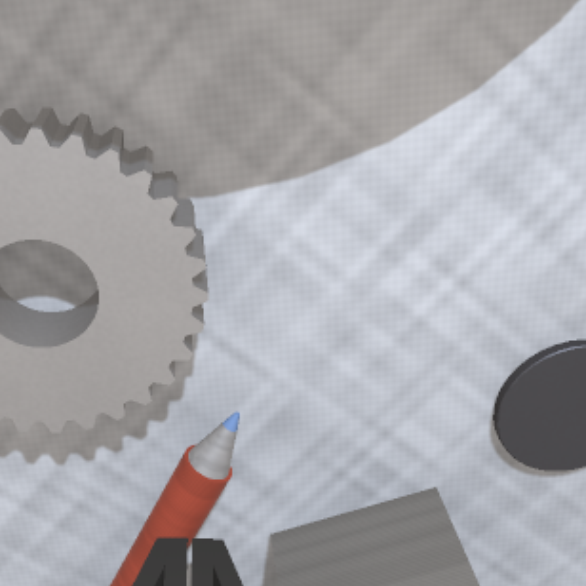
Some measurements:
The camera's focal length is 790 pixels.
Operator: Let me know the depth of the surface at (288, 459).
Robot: 125 millimetres
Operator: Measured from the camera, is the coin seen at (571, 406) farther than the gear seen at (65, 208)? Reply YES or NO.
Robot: YES
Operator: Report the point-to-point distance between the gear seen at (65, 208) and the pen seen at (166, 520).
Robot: 53 millimetres
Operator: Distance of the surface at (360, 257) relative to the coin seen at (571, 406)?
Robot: 42 millimetres
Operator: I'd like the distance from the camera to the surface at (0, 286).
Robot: 105 millimetres
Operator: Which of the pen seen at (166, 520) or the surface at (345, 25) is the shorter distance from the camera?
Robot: the surface at (345, 25)
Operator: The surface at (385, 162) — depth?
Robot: 105 millimetres
